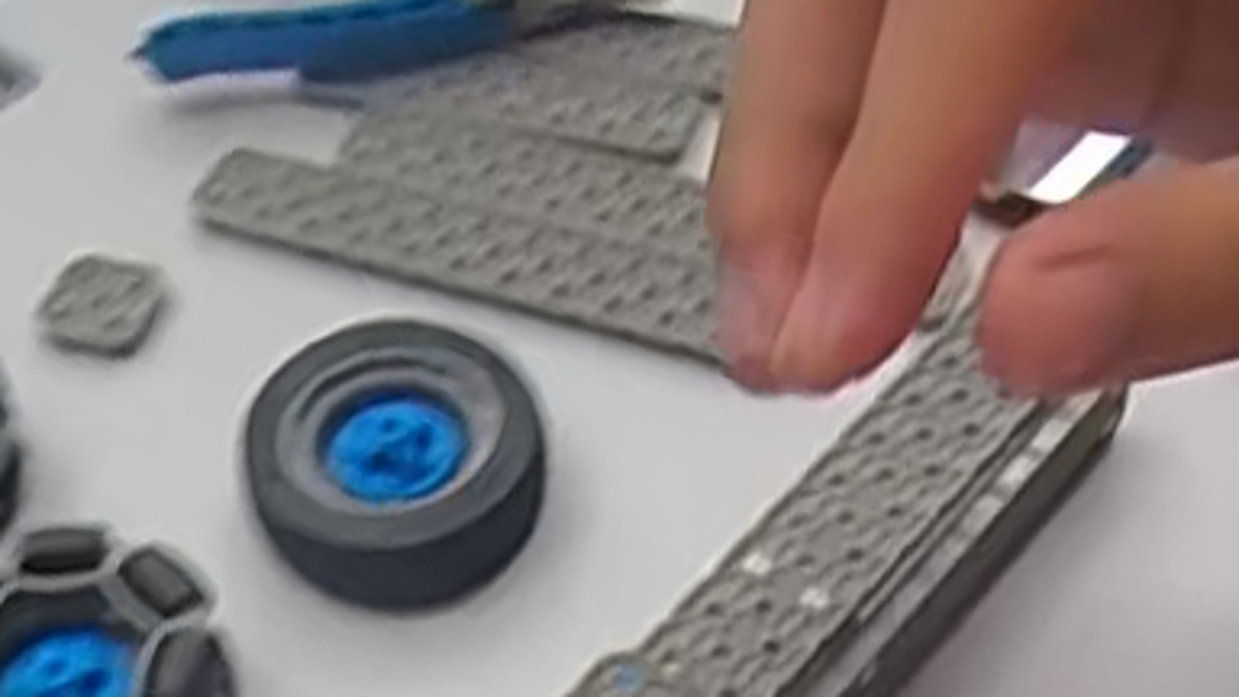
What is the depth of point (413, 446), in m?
0.38
